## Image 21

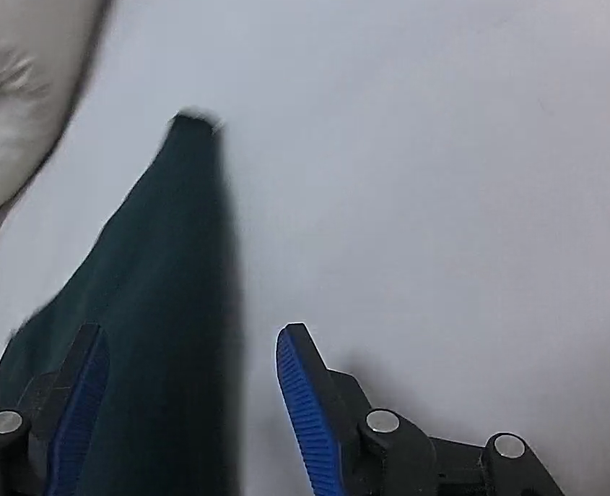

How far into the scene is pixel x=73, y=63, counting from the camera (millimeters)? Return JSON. {"result_mm": 450}
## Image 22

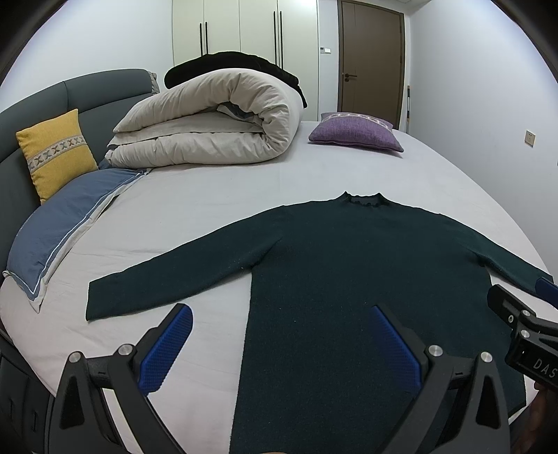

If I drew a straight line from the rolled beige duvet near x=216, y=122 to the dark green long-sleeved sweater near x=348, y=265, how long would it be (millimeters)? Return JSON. {"result_mm": 643}
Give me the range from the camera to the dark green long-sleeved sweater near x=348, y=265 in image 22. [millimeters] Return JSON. {"result_mm": 316}
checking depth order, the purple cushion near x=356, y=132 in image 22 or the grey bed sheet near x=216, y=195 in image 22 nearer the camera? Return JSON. {"result": "grey bed sheet"}
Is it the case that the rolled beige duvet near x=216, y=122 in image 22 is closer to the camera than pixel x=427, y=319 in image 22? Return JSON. {"result": false}
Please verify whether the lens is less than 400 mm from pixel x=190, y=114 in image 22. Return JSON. {"result": false}
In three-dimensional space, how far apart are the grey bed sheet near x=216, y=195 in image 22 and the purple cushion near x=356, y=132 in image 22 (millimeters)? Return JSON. {"result_mm": 615}
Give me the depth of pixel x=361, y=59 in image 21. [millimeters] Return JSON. {"result_mm": 146}
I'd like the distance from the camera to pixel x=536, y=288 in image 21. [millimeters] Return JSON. {"result_mm": 90}
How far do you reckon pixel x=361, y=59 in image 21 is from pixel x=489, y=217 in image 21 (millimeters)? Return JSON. {"result_mm": 76}
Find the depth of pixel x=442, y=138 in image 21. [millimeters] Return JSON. {"result_mm": 118}
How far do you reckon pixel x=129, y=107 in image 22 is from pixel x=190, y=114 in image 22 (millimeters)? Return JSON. {"result_mm": 734}
